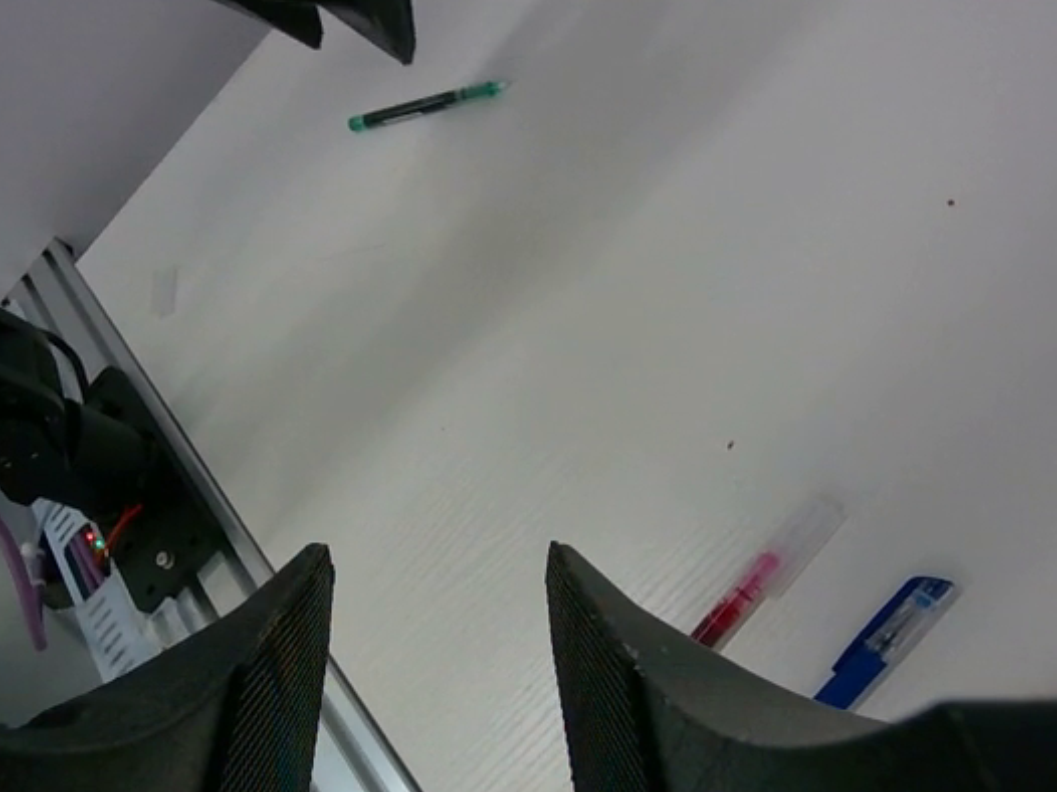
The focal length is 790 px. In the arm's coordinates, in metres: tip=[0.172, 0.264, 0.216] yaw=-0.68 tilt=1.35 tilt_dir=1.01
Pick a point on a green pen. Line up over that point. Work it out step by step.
Green pen: pixel (479, 91)
Where the gripper would land: (687, 702)
Gap right in the picture: about -0.072 m
Gap up in the picture: about 0.374 m
Picture right, in the arm's axes = (cos(yaw), sin(yaw)) = (cos(-0.68), sin(-0.68)) = (0.778, -0.629)
Picture up, in the arm's axes = (-sin(yaw), cos(yaw)) = (0.629, 0.778)
Move = gap right * picture right + gap up * picture up = -0.072 * (0.778, -0.629) + 0.374 * (0.629, 0.778) = (0.179, 0.336) m
Goal = tip + move = (0.172, 0.264) + (0.179, 0.336) = (0.351, 0.600) m
Length of the move = sqrt(0.179^2 + 0.336^2) = 0.381 m
Lined up before the move (within 0.02 m)? 0.381 >= 0.02, so no
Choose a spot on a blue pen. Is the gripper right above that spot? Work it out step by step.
Blue pen: pixel (921, 602)
Where the gripper would land: (687, 702)
Gap right in the picture: about 0.089 m
Gap up in the picture: about 0.025 m
Picture right, in the arm's axes = (cos(yaw), sin(yaw)) = (cos(-0.68), sin(-0.68)) = (0.778, -0.629)
Picture up, in the arm's axes = (-sin(yaw), cos(yaw)) = (0.629, 0.778)
Move = gap right * picture right + gap up * picture up = 0.089 * (0.778, -0.629) + 0.025 * (0.629, 0.778) = (0.085, -0.037) m
Goal = tip + move = (0.172, 0.264) + (0.085, -0.037) = (0.257, 0.227) m
Length of the move = sqrt(0.085^2 + (-0.037)^2) = 0.093 m
Lined up (within 0.02 m)? 0.093 >= 0.02, so no
